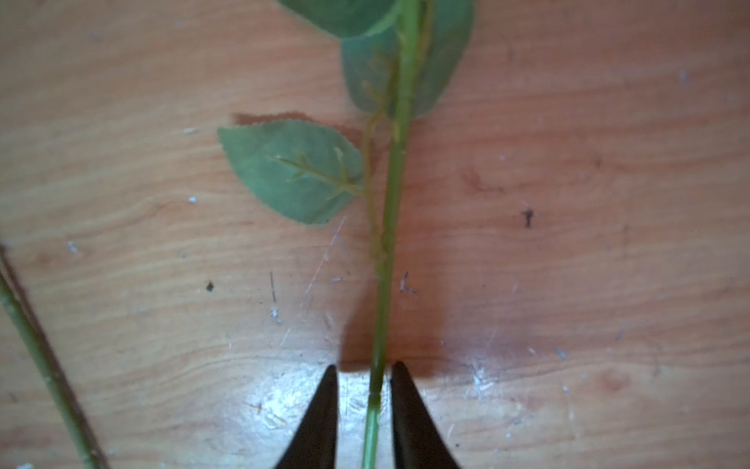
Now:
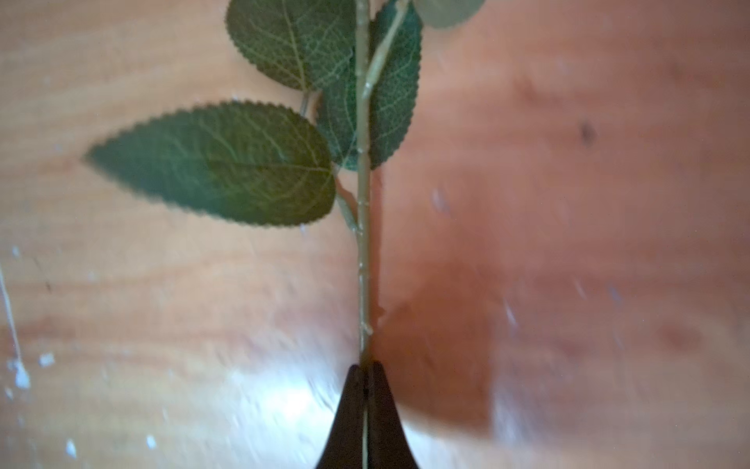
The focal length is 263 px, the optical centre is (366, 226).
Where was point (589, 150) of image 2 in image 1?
[532, 233]
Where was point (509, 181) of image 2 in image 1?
[466, 263]
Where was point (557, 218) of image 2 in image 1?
[509, 293]
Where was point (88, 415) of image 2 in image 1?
out of view
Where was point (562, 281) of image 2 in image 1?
[517, 345]
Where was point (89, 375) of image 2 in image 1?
out of view
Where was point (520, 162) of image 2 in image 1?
[475, 246]
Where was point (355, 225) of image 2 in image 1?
moved
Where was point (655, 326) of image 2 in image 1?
[594, 376]
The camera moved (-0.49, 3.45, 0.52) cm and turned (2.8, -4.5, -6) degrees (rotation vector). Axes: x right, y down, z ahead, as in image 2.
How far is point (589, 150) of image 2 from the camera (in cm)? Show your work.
In image 1: (532, 233)
Lens distortion: small
With the camera's turn undone = (532, 233) rotated by (-2.8, 4.5, 6) degrees = (561, 266)
Parallax in y = 266 - 150 = 116 px
Pixels from centre = 266 - 226 = 40 px
Depth = (focal length * move down - pixels from centre * move ahead) / parallax = (263 * 3.45 - 40 * 0.52) / 116 = (907.35 - 20.8) / 116 = 886.55 / 116 = 7.6 cm
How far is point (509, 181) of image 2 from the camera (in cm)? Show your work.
In image 1: (466, 263)
Lens distortion: small
With the camera's turn undone = (466, 263) rotated by (-2.8, 4.5, 6) degrees = (486, 290)
Parallax in y = 290 - 181 = 109 px
Pixels from centre = 290 - 226 = 64 px
Depth = (focal length * move down - pixels from centre * move ahead) / parallax = (263 * 3.45 - 64 * 0.52) / 109 = (907.35 - 33.28) / 109 = 874.07 / 109 = 8.0 cm
